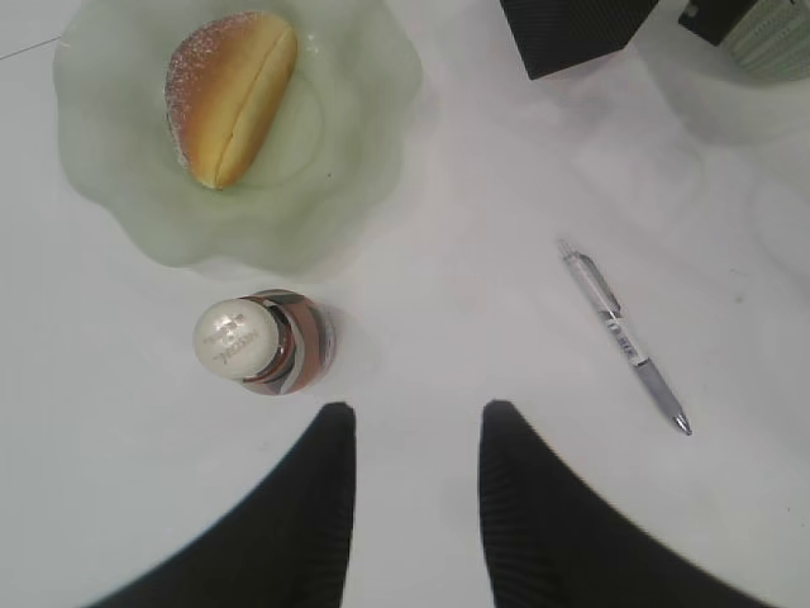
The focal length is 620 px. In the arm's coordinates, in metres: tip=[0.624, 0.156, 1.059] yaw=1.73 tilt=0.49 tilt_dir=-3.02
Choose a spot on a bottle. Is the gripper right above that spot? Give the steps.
Bottle: at (268, 341)
Spot straight below the gripper: (403, 383)
Error right in the image ≈ -0.057 m
Error up in the image ≈ 0.023 m
Image right, in the arm's axes = (cos(yaw), sin(yaw)) = (cos(1.73), sin(1.73)) = (-0.159, 0.987)
Image up, in the arm's axes = (-sin(yaw), cos(yaw)) = (-0.987, -0.159)
Move = error right × image right + error up × image up = -0.057 × (-0.159, 0.987) + 0.023 × (-0.987, -0.159) = (-0.014, -0.060) m
Target = tip + move = (0.624, 0.156) + (-0.014, -0.060) = (0.610, 0.096) m
Length of the move = √((-0.014)² + (-0.060)²) = 0.062 m
Lined up (within 0.02 m)? 0.062 ≥ 0.02, so no
